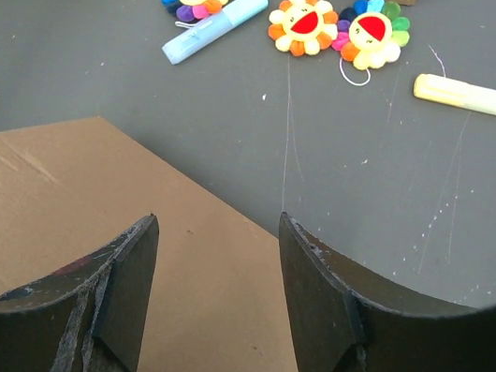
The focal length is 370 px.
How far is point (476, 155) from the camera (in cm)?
33.8
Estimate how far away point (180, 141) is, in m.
0.349
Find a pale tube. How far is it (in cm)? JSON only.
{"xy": [434, 88], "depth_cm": 34.1}
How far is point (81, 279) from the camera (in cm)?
8.3
